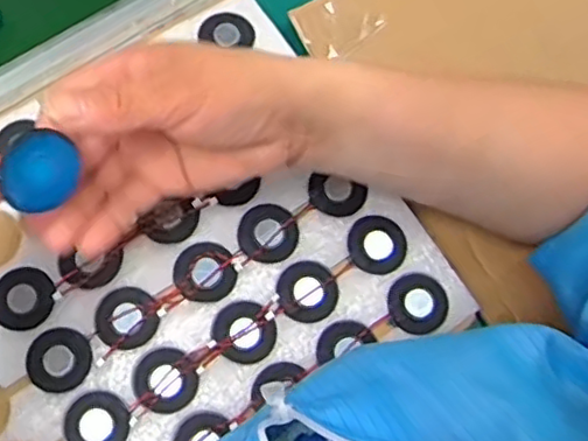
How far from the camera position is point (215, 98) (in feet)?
0.989

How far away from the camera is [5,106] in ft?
1.499

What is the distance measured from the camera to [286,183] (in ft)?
1.370

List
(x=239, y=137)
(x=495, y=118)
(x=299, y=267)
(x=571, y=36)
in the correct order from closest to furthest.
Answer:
(x=239, y=137) → (x=495, y=118) → (x=299, y=267) → (x=571, y=36)

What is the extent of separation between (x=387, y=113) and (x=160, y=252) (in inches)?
5.87

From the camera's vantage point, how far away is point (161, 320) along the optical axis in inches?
15.16

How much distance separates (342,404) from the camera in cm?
31.0

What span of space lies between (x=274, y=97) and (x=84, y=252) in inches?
4.36

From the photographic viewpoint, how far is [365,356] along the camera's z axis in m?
0.344

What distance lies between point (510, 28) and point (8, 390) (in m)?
0.429

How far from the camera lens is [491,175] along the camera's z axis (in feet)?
1.196

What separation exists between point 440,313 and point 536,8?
268 mm

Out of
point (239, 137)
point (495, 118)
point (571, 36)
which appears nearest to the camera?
point (239, 137)

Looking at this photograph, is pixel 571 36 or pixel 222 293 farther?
pixel 571 36

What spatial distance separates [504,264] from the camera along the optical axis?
449mm

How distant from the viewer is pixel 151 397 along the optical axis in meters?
0.375

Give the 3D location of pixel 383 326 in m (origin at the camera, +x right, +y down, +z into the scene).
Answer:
(0.050, 0.059, 0.403)

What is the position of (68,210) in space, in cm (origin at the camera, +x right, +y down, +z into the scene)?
(-10.5, -0.5, 33.0)

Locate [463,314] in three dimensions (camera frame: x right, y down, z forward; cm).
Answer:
(9.6, 5.3, 40.7)

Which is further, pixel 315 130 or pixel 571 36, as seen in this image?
pixel 571 36

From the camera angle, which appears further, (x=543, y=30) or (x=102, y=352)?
(x=543, y=30)

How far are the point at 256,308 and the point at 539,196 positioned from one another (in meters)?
0.165
